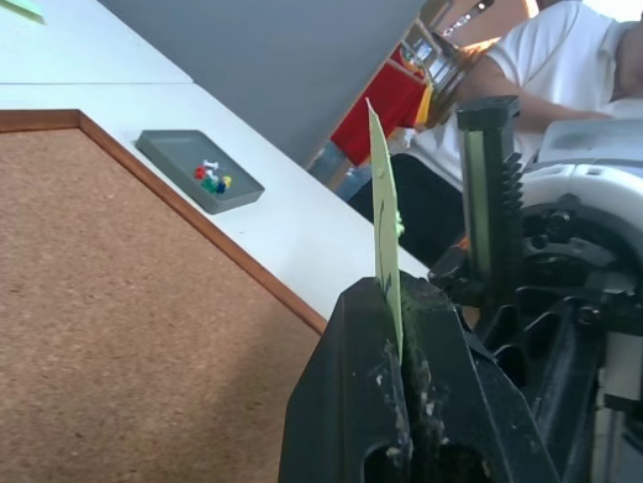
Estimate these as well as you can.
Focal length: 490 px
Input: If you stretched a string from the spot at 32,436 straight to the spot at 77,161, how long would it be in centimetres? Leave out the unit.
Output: 19.1
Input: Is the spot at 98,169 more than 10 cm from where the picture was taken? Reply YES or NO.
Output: YES.
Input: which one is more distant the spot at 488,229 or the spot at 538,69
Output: spot at 538,69
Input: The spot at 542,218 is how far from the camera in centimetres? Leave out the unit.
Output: 12.9
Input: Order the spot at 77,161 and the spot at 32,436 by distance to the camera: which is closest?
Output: spot at 32,436
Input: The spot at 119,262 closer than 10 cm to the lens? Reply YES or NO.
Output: NO.
